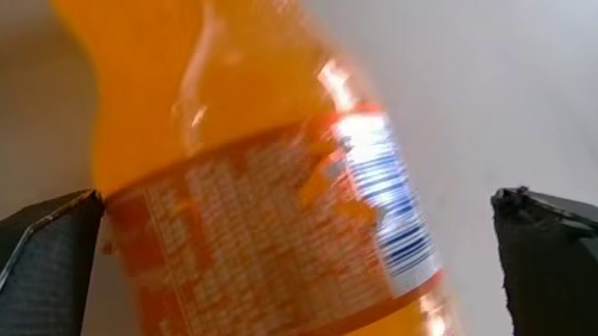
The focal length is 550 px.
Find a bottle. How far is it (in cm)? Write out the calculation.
Location: (275, 248)
Endpoints: (107, 201), (385, 119)
Apparent span = sqrt((385 - 107)**2 + (201 - 119)**2) = 290 px
Real span ~ 4.7 cm
Distance from the camera = focal length * real span / apparent span = 550 * 4.7 / 290 = 8.9 cm
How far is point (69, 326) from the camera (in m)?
0.088
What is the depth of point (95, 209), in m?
0.093
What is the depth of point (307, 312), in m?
0.086
